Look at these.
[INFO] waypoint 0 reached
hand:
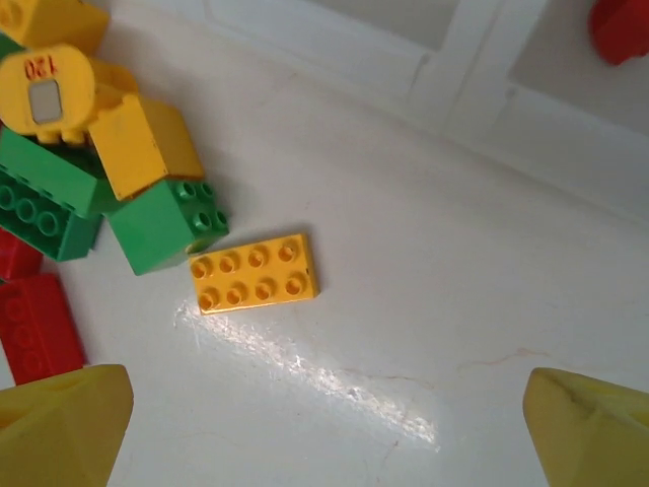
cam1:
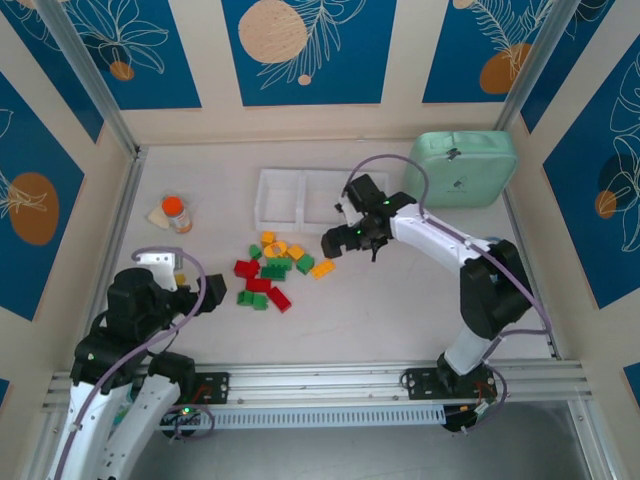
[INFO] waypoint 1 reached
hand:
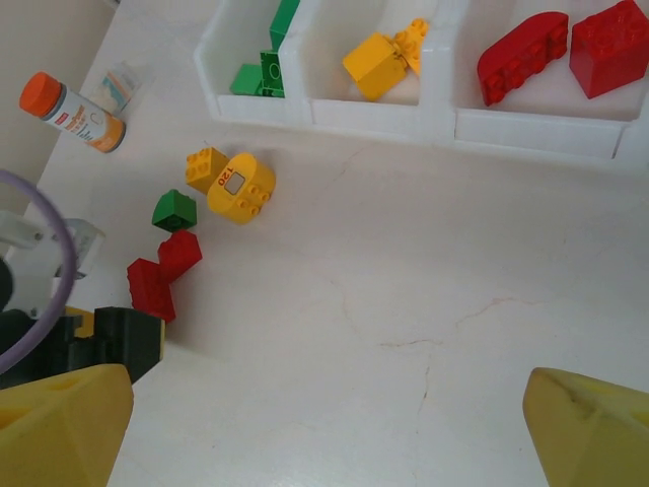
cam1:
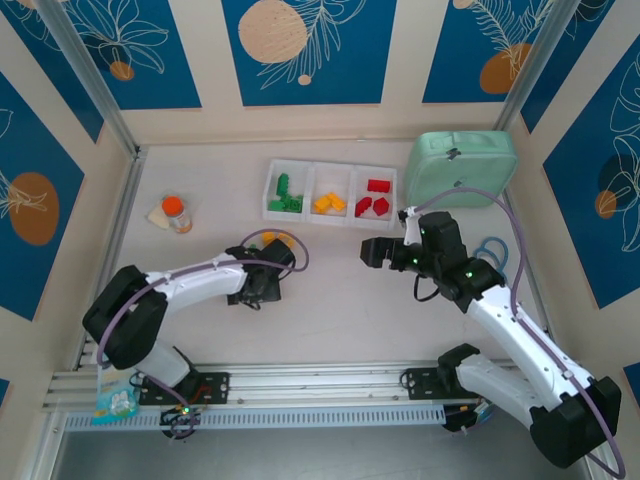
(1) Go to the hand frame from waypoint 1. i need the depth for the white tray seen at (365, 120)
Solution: 11.7in
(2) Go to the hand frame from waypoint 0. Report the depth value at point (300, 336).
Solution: 8.0in
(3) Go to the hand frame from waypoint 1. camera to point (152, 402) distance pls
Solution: 14.5in
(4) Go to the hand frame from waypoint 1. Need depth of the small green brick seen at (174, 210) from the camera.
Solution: 15.4in
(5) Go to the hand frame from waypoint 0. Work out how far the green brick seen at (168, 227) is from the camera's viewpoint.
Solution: 7.2in
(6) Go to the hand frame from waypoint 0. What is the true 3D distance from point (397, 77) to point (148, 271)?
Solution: 5.5in
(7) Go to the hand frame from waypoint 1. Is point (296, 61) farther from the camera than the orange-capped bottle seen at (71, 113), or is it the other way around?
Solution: the orange-capped bottle seen at (71, 113)
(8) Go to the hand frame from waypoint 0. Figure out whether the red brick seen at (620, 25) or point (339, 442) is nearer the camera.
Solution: the red brick seen at (620, 25)
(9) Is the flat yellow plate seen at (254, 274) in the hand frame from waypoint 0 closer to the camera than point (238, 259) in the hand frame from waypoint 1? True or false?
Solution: true
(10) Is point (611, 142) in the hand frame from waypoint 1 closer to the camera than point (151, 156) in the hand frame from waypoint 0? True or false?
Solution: false
